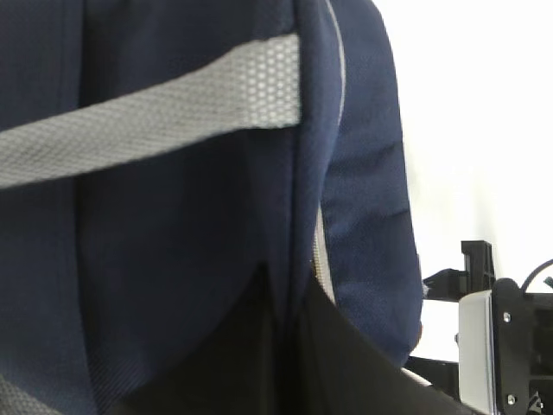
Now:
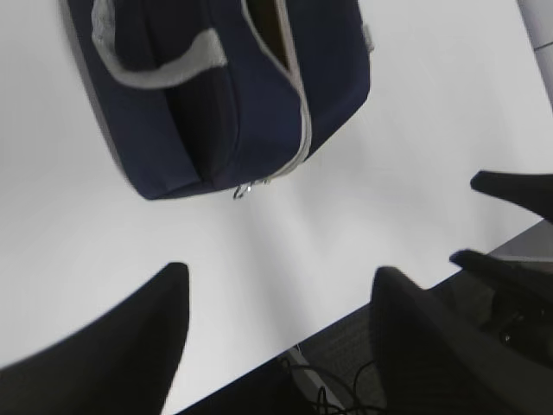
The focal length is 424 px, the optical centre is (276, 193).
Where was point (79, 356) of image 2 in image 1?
on the gripper
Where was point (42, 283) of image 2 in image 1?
out of view
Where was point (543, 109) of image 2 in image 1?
out of view
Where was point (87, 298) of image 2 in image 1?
out of view
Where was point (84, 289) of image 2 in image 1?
out of view
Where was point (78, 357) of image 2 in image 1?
on the gripper
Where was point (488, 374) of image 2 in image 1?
on the gripper
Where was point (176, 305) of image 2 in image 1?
on the gripper
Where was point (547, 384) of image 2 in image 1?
on the gripper
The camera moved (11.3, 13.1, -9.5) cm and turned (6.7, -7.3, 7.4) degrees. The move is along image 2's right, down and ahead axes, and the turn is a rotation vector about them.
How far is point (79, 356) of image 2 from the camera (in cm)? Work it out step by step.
Same point in image 1: it moves with the camera, so can't triangulate
Depth by eye ≈ 7.0 cm
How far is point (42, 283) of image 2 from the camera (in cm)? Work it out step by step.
Same point in image 1: out of view, so can't triangulate
Depth by eye ≈ 32.5 cm
